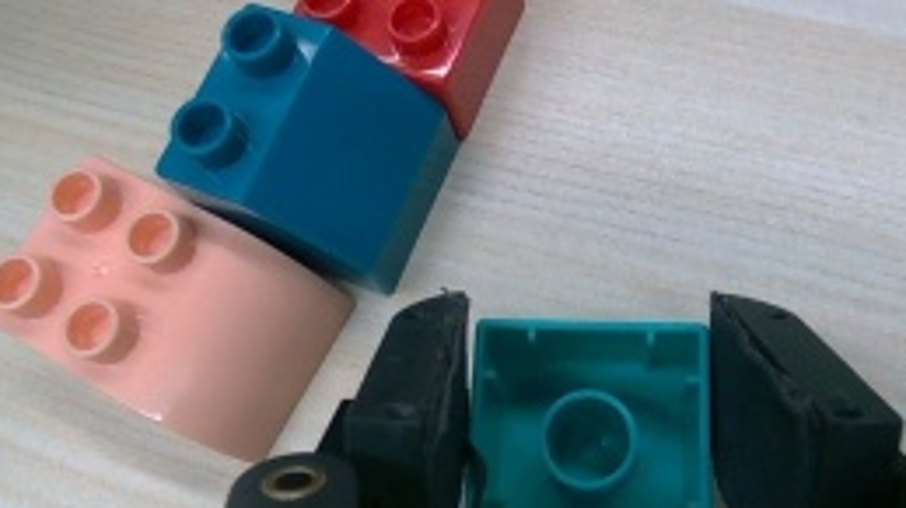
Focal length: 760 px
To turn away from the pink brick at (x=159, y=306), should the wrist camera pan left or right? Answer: Right
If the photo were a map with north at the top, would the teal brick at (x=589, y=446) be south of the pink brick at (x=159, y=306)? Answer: Yes
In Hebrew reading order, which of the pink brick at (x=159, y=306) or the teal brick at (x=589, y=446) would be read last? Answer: The pink brick
